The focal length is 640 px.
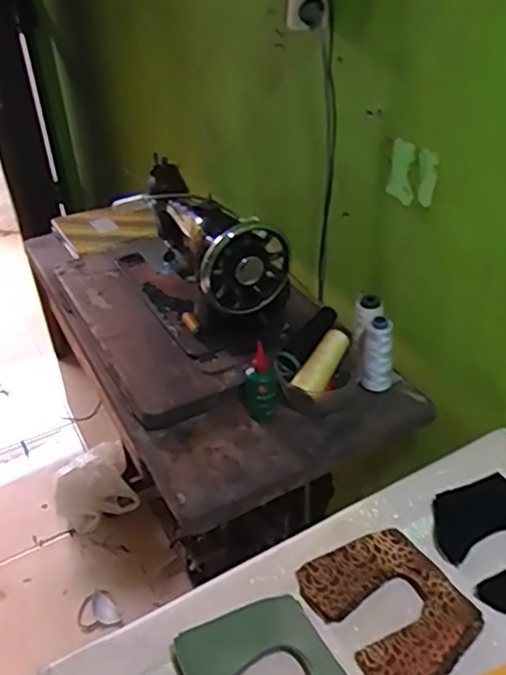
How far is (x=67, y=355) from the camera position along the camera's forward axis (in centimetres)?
231.5

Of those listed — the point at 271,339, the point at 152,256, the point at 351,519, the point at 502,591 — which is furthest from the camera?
the point at 152,256

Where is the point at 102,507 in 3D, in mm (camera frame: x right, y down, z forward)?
(-389, 436, 1659)

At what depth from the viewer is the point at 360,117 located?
0.924 metres

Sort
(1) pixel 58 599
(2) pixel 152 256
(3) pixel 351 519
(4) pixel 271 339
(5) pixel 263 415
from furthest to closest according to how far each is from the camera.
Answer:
(1) pixel 58 599 > (2) pixel 152 256 > (4) pixel 271 339 > (5) pixel 263 415 > (3) pixel 351 519

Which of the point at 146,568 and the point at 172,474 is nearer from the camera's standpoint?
the point at 172,474

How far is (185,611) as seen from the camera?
25.99 inches

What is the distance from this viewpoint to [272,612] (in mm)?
634

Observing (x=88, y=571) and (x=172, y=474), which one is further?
(x=88, y=571)

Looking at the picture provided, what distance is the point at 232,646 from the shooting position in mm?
611

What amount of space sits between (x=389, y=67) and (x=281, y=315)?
0.416m

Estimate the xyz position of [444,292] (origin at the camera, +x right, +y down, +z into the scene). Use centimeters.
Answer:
(26.5, -6.3, 88.3)

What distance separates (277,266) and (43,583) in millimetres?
1110

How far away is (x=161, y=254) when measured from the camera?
1.236 metres

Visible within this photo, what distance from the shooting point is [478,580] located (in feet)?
2.215

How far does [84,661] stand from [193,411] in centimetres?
36.6

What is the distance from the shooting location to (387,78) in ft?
2.791

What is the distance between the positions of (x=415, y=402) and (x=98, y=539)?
42.05 inches

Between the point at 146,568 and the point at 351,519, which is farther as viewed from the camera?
the point at 146,568

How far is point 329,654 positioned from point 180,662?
0.139 metres

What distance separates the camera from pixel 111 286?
1175mm

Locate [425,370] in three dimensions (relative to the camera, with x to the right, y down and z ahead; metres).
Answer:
(0.258, 0.049, 0.958)

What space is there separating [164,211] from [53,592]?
1.012 m
